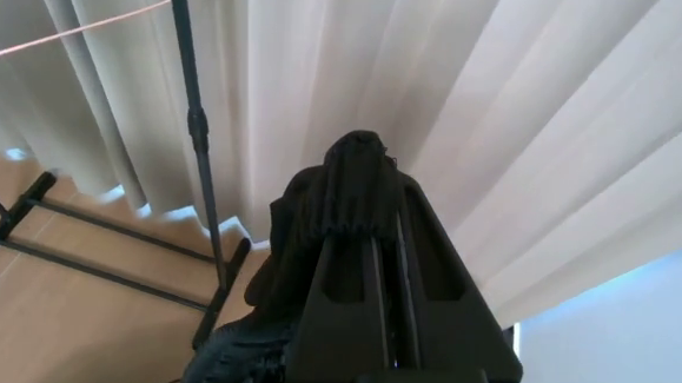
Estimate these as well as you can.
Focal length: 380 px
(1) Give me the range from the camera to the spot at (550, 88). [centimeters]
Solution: I'd say 63.7 centimeters.
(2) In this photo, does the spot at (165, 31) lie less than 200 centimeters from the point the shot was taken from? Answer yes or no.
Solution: Yes.
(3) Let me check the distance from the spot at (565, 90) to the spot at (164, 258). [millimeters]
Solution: roughly 1300 millimeters
